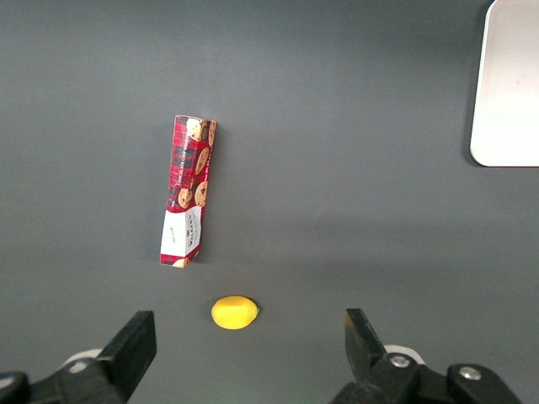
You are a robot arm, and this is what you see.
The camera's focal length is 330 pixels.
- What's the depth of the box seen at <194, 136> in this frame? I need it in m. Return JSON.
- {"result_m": 0.461}
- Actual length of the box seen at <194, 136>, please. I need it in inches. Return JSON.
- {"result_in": 8.8}
